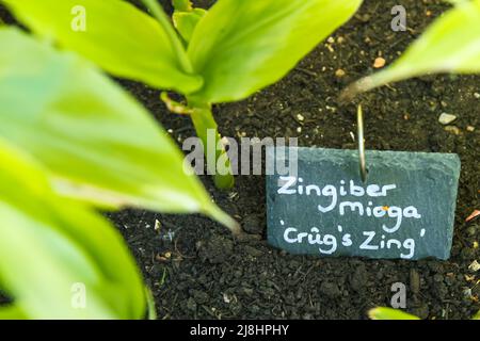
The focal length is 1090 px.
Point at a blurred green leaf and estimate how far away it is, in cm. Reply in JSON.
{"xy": [389, 314], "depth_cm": 53.5}
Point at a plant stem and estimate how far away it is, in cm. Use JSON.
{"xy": [211, 144], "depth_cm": 60.3}
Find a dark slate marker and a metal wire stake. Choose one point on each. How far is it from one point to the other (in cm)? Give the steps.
Dark slate marker: pixel (361, 207), depth ≈ 59.9 cm
Metal wire stake: pixel (362, 145), depth ≈ 55.4 cm
Gap across the image ≈ 3.3 cm
Depth gap = 59.9 - 55.4 = 4.5 cm
Distance = sqrt(gap across the image^2 + depth gap^2) = sqrt(3.3^2 + 4.5^2) = 5.6 cm
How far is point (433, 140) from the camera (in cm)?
65.7
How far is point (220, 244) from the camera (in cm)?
62.8
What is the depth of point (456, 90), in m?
0.673
